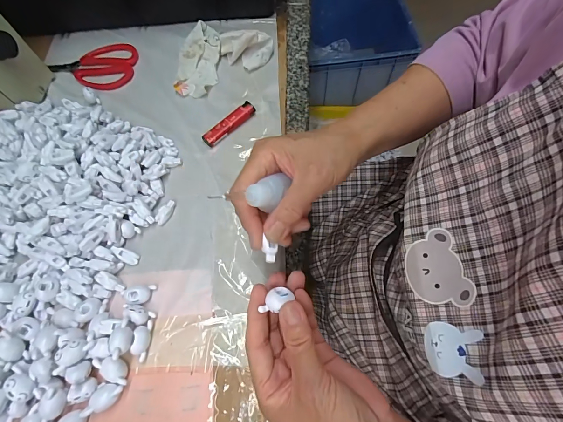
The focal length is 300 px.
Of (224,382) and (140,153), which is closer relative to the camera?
(224,382)

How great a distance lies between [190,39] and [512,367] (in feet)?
1.648

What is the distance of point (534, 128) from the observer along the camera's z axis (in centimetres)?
17.9

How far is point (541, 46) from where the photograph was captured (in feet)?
0.656

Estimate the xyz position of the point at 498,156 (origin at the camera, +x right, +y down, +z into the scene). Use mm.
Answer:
(140, -35, 193)

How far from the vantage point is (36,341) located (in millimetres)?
254

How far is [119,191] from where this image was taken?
33.2 centimetres

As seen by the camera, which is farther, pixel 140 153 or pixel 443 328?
pixel 140 153

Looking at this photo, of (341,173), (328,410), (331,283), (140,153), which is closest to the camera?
(328,410)

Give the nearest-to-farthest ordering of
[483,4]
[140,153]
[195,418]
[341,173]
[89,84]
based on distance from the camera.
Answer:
[341,173] < [195,418] < [140,153] < [89,84] < [483,4]

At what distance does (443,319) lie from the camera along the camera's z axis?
19.5 cm

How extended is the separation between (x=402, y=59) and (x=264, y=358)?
119.9cm

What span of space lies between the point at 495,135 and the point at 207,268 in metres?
0.265

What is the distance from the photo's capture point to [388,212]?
0.388 m

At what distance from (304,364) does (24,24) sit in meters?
0.644

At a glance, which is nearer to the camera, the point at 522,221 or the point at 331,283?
the point at 522,221

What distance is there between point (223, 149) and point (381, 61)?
38.72 inches

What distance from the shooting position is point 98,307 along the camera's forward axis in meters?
0.289

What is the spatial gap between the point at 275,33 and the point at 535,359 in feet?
1.646

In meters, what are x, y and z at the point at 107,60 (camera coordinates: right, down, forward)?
(-0.259, -0.224, 0.445)

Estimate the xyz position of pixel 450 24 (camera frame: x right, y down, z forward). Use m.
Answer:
(0.955, -1.052, 1.690)

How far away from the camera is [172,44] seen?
451mm

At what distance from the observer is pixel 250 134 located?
1.220ft
